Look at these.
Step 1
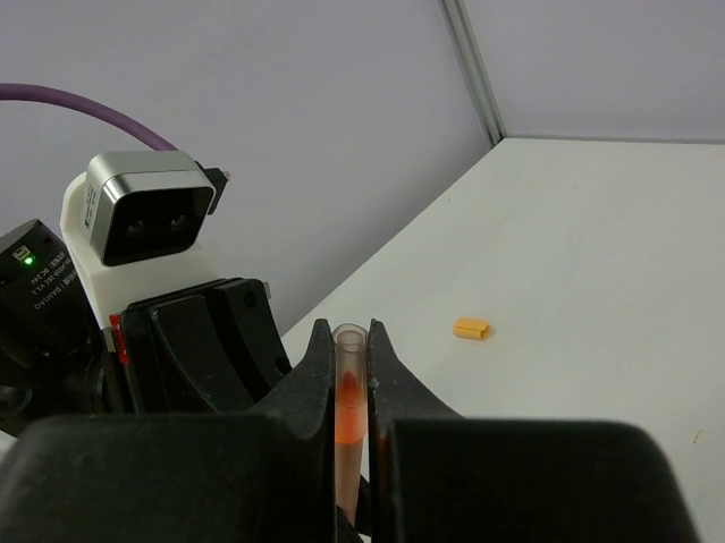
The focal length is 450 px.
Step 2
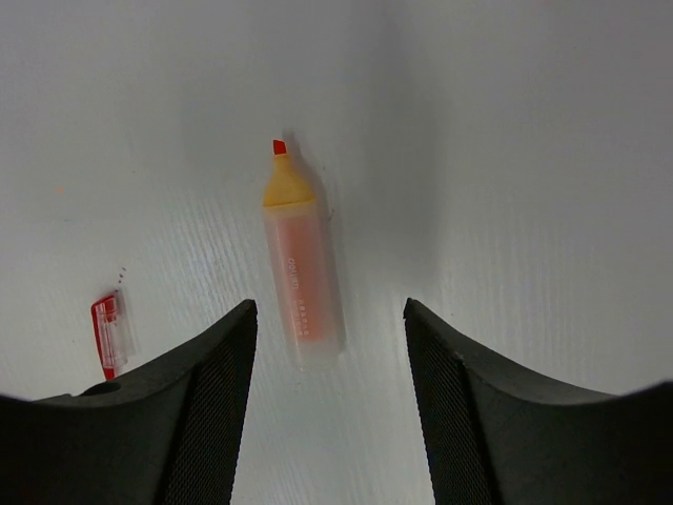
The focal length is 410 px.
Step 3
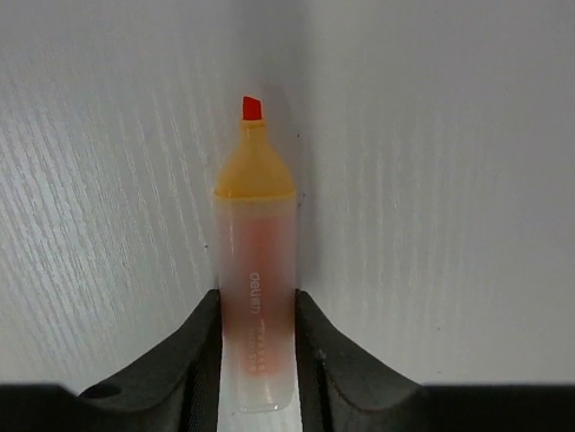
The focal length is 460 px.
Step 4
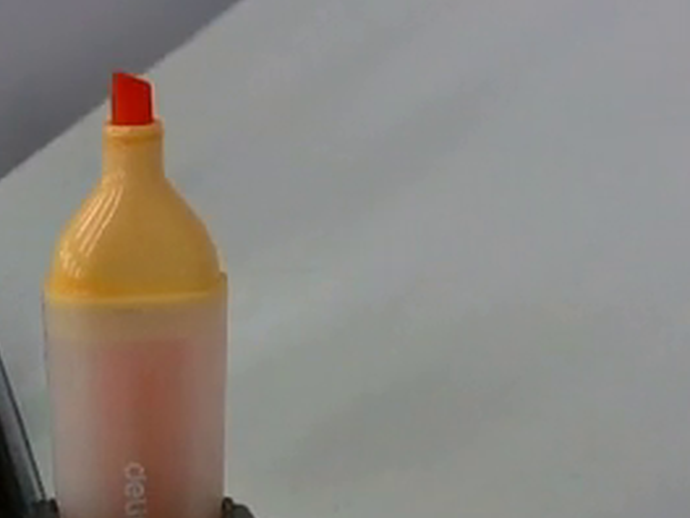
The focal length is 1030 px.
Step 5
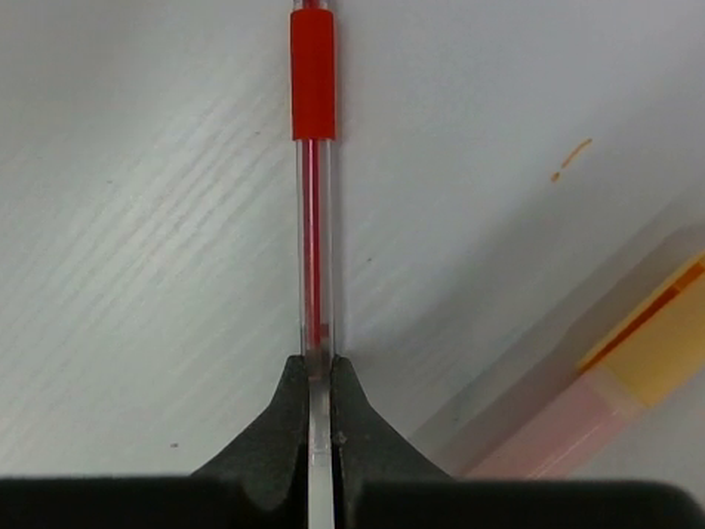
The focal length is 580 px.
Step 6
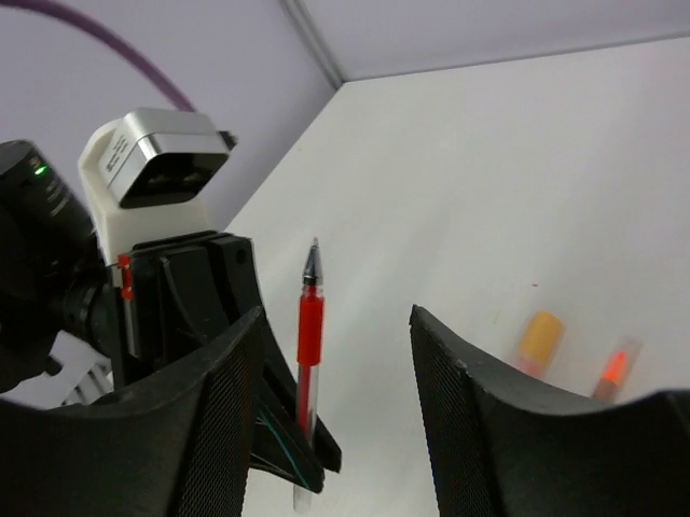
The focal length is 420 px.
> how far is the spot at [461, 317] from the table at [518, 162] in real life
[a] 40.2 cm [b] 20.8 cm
[b] 20.8 cm
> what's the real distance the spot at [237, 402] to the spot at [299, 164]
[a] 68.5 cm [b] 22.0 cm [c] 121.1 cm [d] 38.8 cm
[a] 68.5 cm
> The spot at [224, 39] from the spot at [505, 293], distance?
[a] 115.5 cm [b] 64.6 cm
[b] 64.6 cm
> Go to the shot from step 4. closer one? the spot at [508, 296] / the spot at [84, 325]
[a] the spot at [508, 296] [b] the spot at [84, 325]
[b] the spot at [84, 325]
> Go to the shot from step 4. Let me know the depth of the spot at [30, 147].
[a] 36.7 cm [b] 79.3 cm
[b] 79.3 cm
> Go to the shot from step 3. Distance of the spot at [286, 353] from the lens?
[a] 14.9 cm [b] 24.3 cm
[a] 14.9 cm
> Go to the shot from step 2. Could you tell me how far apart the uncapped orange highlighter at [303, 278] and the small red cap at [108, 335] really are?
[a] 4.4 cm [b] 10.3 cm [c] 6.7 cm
[b] 10.3 cm
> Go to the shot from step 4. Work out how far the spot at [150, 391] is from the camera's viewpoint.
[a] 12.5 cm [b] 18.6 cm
[a] 12.5 cm
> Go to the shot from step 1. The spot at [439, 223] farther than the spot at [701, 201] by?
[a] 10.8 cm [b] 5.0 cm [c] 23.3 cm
[c] 23.3 cm
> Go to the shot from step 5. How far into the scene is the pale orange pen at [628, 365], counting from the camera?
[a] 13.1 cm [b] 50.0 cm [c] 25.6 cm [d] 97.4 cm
[a] 13.1 cm
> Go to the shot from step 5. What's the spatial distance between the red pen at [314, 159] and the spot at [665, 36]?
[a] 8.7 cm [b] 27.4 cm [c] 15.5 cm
[a] 8.7 cm
